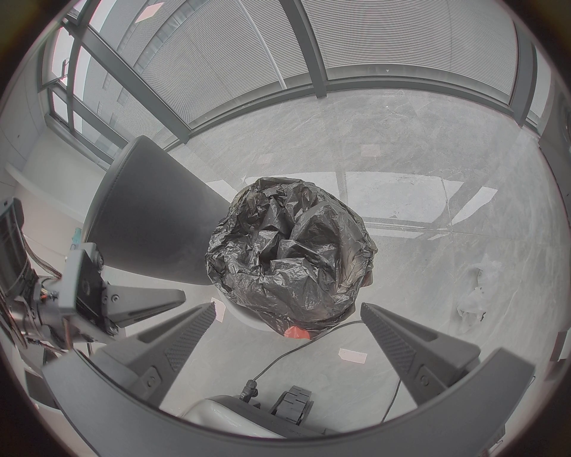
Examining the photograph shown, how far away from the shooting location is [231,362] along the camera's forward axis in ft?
1.30

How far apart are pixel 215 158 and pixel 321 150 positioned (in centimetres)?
71.3

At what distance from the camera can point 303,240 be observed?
17.8 centimetres

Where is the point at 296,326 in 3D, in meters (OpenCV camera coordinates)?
(0.013, 0.110, 0.157)

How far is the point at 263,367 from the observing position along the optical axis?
0.36 m

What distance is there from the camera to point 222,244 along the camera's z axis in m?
0.23

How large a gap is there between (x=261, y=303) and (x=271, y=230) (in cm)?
11.6

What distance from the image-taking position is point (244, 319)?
0.633 ft

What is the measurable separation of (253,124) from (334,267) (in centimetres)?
107.5

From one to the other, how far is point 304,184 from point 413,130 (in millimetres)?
629

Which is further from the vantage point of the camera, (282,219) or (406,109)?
(406,109)

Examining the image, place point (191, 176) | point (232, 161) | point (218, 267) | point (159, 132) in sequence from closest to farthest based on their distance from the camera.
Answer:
point (218, 267), point (191, 176), point (232, 161), point (159, 132)

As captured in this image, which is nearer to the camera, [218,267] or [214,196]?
[218,267]

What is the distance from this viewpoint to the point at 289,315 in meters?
0.14

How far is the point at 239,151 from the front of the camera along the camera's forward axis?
2.707ft

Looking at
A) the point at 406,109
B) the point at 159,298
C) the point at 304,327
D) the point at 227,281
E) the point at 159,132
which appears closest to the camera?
the point at 159,298

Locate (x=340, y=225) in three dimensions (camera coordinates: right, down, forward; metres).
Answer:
(0.062, -0.004, 0.164)

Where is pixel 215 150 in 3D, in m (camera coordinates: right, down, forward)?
(-0.497, -0.562, 0.980)

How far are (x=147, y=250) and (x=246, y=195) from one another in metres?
0.23

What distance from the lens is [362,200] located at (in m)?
0.44

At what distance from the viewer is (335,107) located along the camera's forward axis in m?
0.66

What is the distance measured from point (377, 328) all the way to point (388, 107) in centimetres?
89.5
